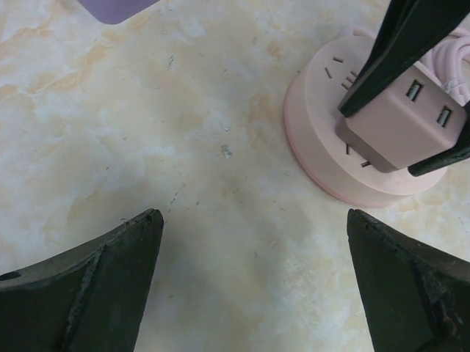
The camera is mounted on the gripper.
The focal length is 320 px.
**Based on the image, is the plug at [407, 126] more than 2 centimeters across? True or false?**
true

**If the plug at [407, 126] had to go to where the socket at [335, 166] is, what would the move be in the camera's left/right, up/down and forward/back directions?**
left: 2.3 centimeters, down: 1.7 centimeters, forward: 3.3 centimeters

